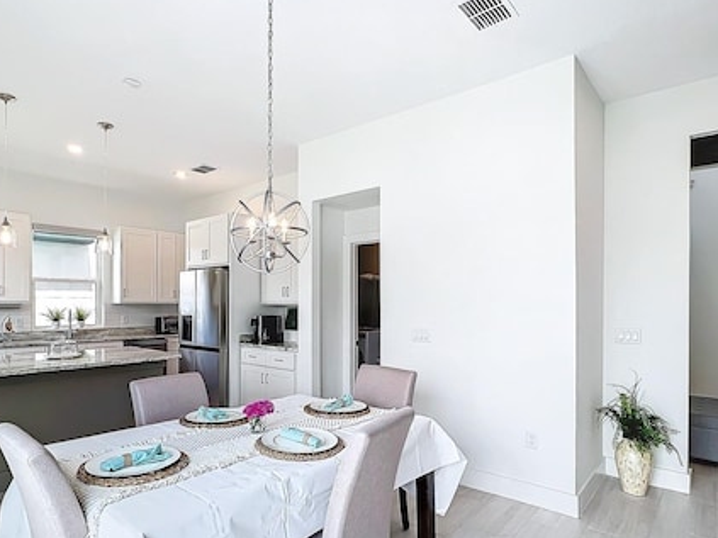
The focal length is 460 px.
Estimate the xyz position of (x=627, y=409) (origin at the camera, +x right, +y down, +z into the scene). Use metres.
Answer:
(1.92, 1.03, 3.38)

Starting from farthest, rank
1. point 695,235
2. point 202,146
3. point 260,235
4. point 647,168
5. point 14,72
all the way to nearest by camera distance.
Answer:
point 695,235 → point 202,146 → point 647,168 → point 14,72 → point 260,235

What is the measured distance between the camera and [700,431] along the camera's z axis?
3875 mm

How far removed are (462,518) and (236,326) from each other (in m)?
3.22

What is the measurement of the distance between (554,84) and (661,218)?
131cm

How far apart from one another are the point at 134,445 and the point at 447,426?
2.37 metres

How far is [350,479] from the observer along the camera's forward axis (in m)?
1.52

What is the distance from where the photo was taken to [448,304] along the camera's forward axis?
11.7 ft

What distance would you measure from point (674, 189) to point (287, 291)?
3617mm

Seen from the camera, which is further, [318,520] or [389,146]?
[389,146]

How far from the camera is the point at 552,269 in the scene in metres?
3.10

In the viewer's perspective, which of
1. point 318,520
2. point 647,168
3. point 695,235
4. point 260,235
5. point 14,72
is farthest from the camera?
point 695,235

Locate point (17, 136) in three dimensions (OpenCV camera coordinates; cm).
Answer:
(-329, -126, 428)

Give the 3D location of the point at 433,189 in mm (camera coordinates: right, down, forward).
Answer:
(568, -609, 3701)

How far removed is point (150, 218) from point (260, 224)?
5.07 meters

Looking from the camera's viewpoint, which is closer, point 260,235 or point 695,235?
point 260,235

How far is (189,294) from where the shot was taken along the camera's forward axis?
18.1 ft

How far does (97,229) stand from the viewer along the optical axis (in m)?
6.10

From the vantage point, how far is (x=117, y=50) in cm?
291

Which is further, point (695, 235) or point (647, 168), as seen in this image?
point (695, 235)

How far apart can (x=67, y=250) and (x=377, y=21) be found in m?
5.31

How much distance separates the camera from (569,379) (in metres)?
3.00

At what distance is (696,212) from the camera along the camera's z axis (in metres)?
5.93
